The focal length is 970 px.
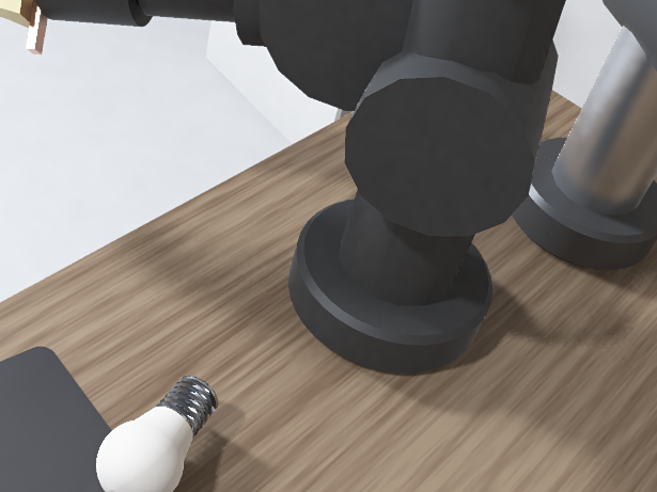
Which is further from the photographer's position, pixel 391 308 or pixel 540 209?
pixel 540 209

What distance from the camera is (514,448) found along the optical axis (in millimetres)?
565

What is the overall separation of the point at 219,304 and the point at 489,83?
9.00 inches

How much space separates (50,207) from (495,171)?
4.767 feet

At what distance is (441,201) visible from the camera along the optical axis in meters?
0.499

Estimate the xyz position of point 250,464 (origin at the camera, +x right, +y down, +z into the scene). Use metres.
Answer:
(-0.042, 0.118, 0.519)

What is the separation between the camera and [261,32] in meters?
0.507

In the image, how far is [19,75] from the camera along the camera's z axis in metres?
2.057

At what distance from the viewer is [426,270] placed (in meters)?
0.559

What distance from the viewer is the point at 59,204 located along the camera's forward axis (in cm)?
181.1

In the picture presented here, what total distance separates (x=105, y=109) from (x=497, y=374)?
159.0 centimetres

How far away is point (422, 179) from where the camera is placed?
49.3cm

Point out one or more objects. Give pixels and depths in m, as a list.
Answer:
- bulb (155, 445): 0.464 m

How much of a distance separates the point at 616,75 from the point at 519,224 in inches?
5.16

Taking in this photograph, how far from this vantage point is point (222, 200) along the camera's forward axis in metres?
0.662

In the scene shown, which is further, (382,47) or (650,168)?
(650,168)

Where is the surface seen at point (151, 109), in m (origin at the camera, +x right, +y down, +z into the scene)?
(-0.380, -0.293, 2.071)

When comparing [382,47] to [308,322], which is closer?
[382,47]
